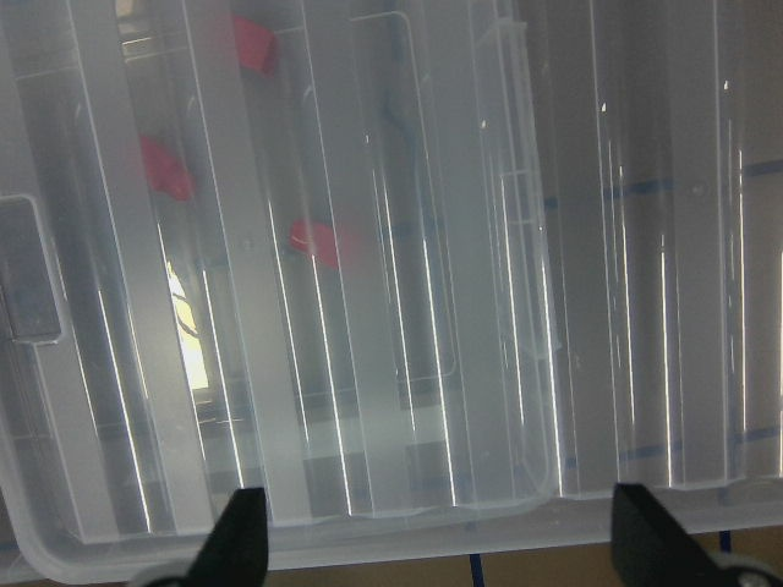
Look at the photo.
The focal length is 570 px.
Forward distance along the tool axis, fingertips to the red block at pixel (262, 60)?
24.5 centimeters
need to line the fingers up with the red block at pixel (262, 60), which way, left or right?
left
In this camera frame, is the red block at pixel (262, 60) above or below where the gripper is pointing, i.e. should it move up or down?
up
